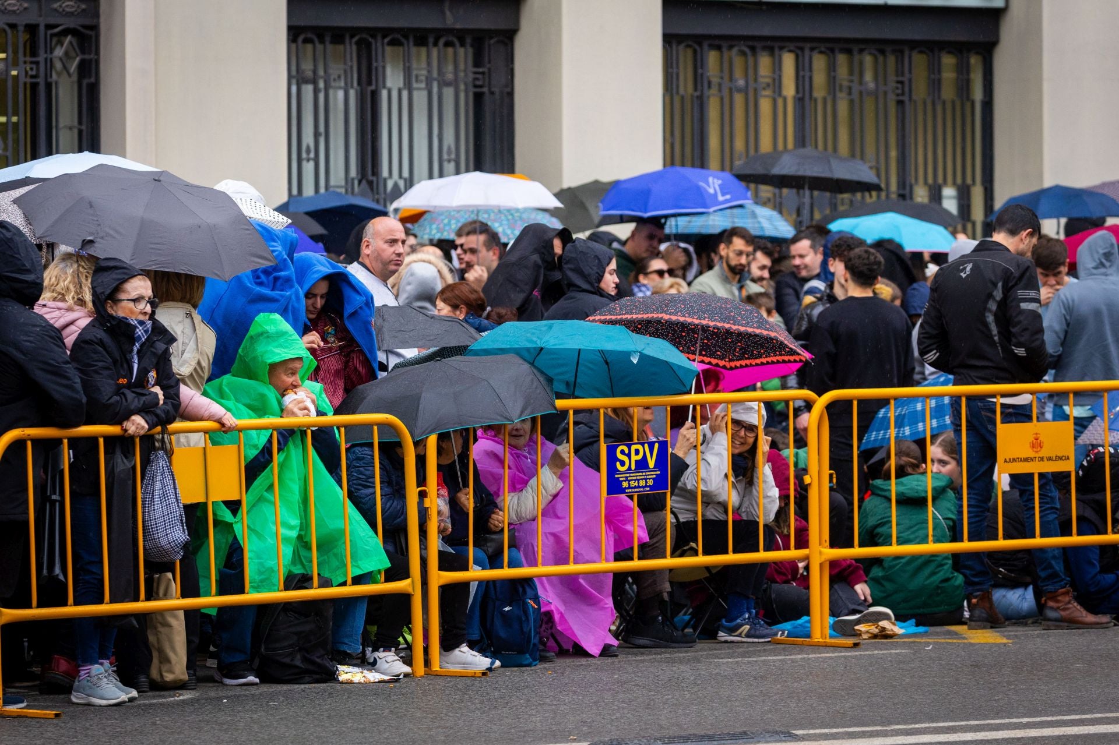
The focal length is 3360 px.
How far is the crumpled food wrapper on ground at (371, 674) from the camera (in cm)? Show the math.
Opposite edges: (336, 676), (400, 676)
Physical size ≈ 29.5 cm
Size in the image = 400 - 336 = 64 px
Distance = focal length · physical size / size in the image = 3360 · 29.5 / 64 = 1548.8 cm
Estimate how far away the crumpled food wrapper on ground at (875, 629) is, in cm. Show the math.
Opposite edges: (856, 634), (902, 629)
Physical size ≈ 24.6 cm
Size in the image = √((902 - 856)² + (634 - 629)²) = 46 px
Distance = focal length · physical size / size in the image = 3360 · 24.6 / 46 = 1796.9 cm
